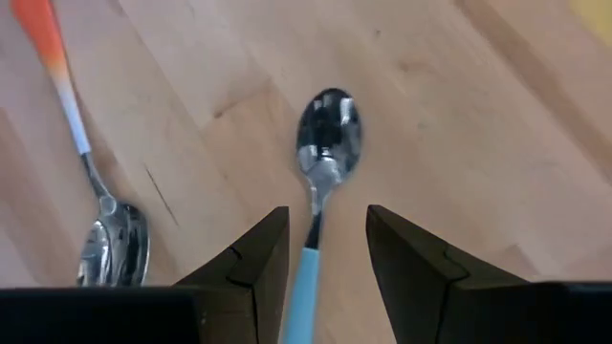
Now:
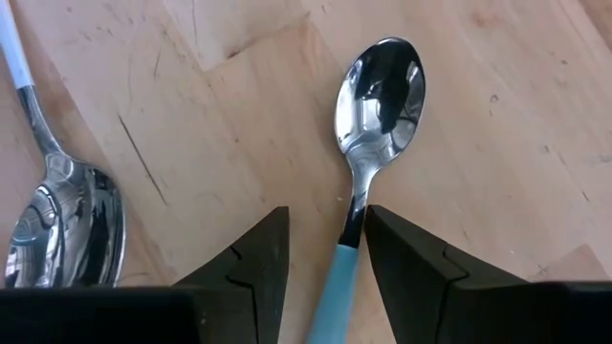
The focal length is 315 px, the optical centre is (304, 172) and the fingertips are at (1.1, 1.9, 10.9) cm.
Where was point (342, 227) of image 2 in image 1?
[306, 236]
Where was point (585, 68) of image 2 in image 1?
[498, 93]
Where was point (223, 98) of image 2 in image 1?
[214, 148]
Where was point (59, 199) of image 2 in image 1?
[108, 228]
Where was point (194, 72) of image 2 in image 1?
[193, 130]
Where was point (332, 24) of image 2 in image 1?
[289, 84]
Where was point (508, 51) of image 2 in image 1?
[431, 87]
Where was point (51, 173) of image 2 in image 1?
[103, 211]
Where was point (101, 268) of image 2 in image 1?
[133, 275]
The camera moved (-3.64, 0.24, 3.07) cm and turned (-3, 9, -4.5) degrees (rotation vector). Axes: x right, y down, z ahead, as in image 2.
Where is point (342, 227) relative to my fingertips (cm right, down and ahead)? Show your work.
Match in image 1: (306, 236)
Lens distortion: small
With the camera's turn undone = (306, 236) rotated by (3, -9, 4.5) degrees = (252, 218)
Shift in x = 252 - 342 = -90 px
Pixels from centre = 252 - 304 = -52 px
Depth = (focal length * move right - pixels from centre * move ahead) / shift = (315 * (-3.64) - (-52) * 3.07) / (-90) = (-1146.6 - (-159.64)) / (-90) = -986.96 / (-90) = 11.0 cm
Right of the camera = (x - centre x) * depth / focal length = (342 - 304) * 11.0 / 315 = 1.3 cm
Down from the camera = (y - centre y) * depth / focal length = (227 - 172) * 11.0 / 315 = 1.9 cm
Offset = (right, down, depth) - fingertips = (1.3, 1.9, 11.0) - (1.1, 1.9, 10.9) = (0.2, 0.0, 0.1) cm
Between the fingers? yes
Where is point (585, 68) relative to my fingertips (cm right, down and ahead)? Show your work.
Match in image 1: (498, 93)
Lens distortion: small
With the camera's turn undone = (498, 93) rotated by (3, -9, 4.5) degrees = (443, 95)
Shift in x = 443 - 585 = -142 px
Pixels from centre = 443 - 304 = 139 px
Depth = (focal length * move right - pixels from centre * move ahead) / shift = (315 * (-3.64) - 139 * 3.07) / (-142) = (-1146.6 - 426.73) / (-142) = -1573.33 / (-142) = 11.1 cm
Right of the camera ≈ 10.1 cm
Down from the camera ≈ -3.7 cm
Offset = (right, down, depth) - fingertips = (10.1, -3.7, 11.1) - (1.1, 1.9, 10.9) = (9.0, -5.6, 0.2) cm
Between the fingers? no
